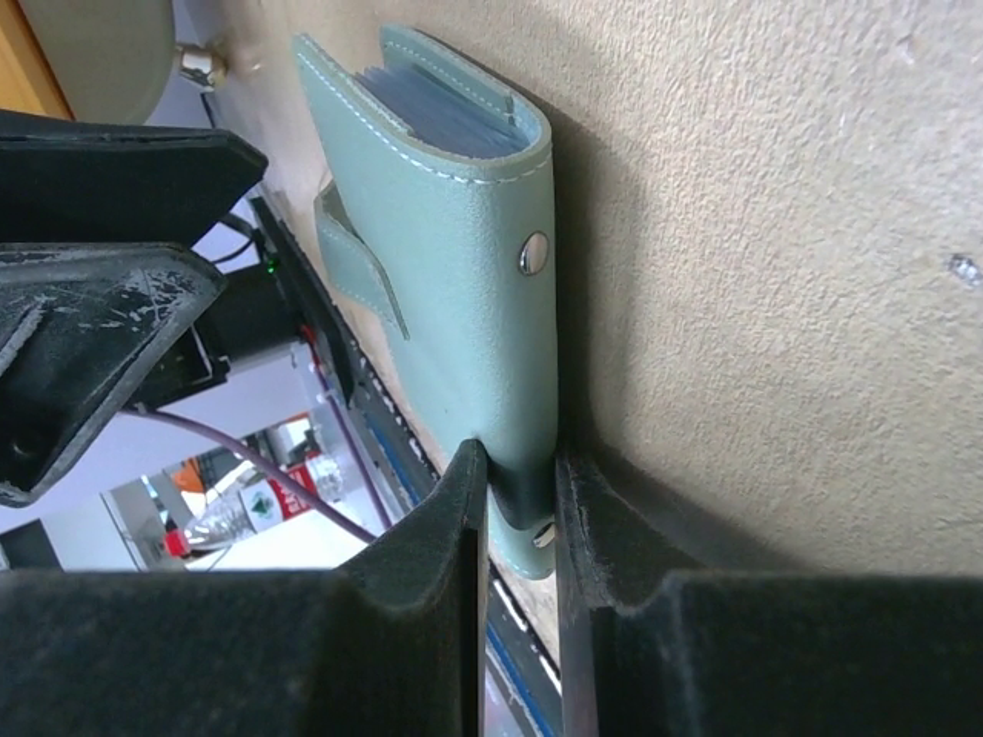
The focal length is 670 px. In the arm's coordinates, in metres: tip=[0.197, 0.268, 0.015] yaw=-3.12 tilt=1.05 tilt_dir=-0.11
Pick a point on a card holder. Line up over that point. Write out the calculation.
Card holder: pixel (435, 215)
Going straight down, the gripper lands at: (562, 430)
Offset right in the image ≈ -0.005 m
Offset up in the image ≈ 0.060 m
Image right, in the arm's axes = (cos(yaw), sin(yaw)) = (cos(-3.12), sin(-3.12)) = (-1.000, -0.022)
Image up, in the arm's axes = (-sin(yaw), cos(yaw)) = (0.022, -1.000)
Move = offset right · image right + offset up · image up = -0.005 · (-1.000, -0.022) + 0.060 · (0.022, -1.000) = (0.006, -0.060) m
Target = tip + move = (0.197, 0.268) + (0.006, -0.060) = (0.203, 0.208) m
Distance to move = √(0.006² + (-0.060)²) = 0.060 m
Lined up to begin with (within 0.02 m)? 0.060 ≥ 0.02, so no
